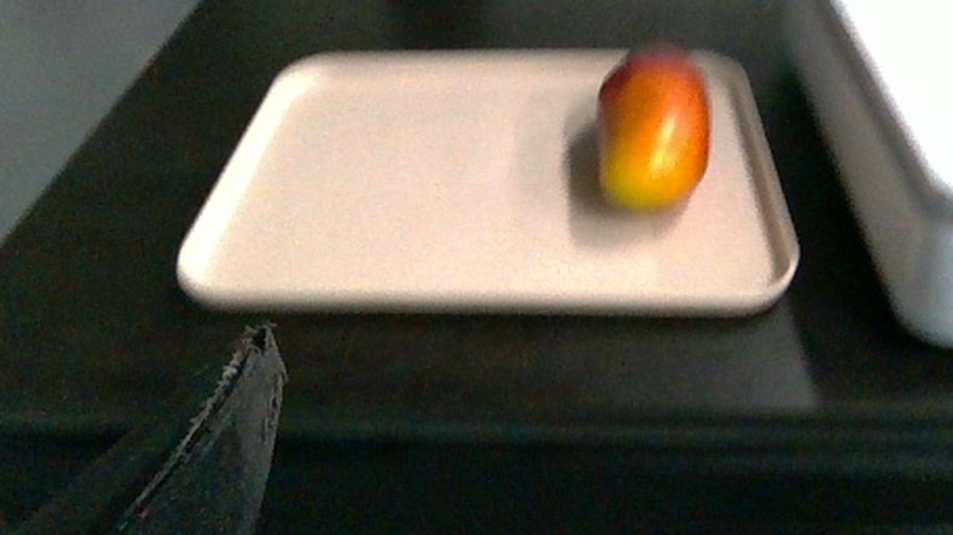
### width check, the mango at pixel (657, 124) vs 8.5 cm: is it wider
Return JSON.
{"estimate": false}

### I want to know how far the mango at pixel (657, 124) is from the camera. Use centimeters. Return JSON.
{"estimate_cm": 42.6}

